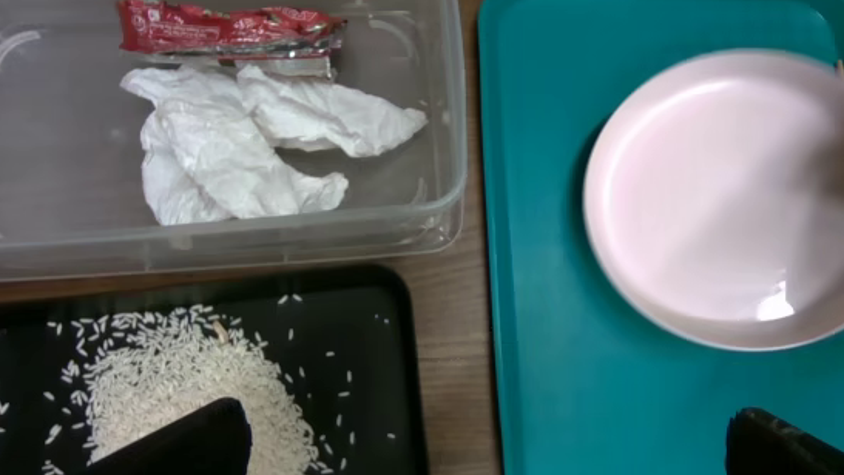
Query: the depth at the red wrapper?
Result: Maybe 0.304 m.
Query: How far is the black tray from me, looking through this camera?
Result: Its depth is about 0.323 m.
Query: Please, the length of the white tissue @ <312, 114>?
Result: Best guess, 0.099 m.
